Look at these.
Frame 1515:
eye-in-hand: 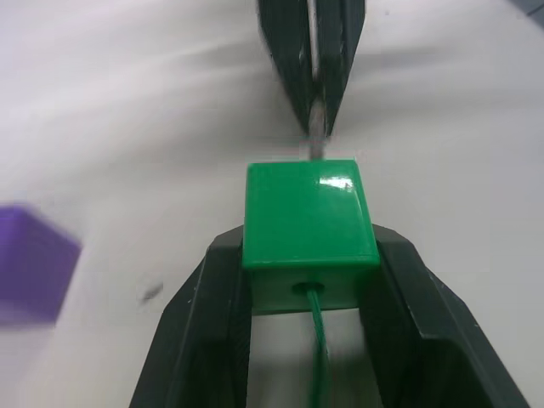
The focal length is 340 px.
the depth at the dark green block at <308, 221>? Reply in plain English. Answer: Roughly 75 mm from the viewpoint.
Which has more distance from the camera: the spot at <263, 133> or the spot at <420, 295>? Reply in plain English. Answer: I think the spot at <263, 133>.
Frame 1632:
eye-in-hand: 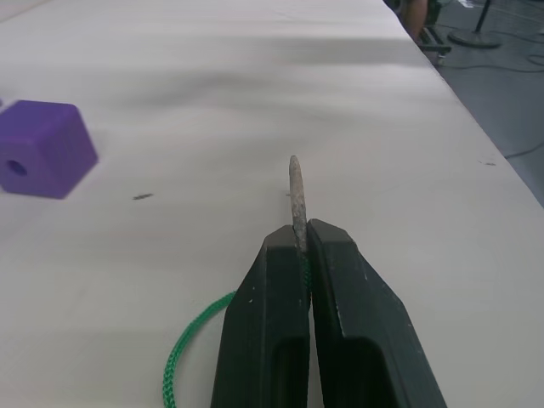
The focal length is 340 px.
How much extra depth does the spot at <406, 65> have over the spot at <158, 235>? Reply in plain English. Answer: It's 129 mm deeper.
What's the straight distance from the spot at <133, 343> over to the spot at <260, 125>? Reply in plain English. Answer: That's roughly 125 mm.
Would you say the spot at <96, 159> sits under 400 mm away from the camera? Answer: Yep.
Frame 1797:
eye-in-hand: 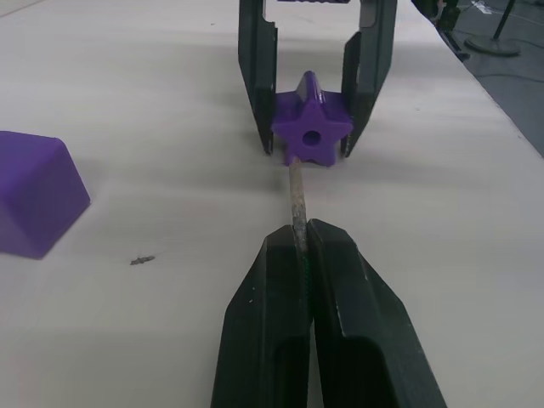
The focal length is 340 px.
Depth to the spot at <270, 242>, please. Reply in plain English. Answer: I'd estimate 81 mm.
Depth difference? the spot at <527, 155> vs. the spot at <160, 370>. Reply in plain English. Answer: Close to 76 mm.
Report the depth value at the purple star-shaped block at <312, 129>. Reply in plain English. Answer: The purple star-shaped block at <312, 129> sits about 136 mm away.
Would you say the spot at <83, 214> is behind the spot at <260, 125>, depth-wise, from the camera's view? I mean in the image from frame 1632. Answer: Nope.
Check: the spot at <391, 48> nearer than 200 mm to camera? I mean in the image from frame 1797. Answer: Yep.
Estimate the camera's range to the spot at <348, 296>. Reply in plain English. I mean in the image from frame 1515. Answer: 82 mm.
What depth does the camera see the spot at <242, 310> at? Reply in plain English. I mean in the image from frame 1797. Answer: Approximately 66 mm.
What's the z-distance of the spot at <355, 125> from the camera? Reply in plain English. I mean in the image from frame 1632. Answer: Maybe 185 mm.
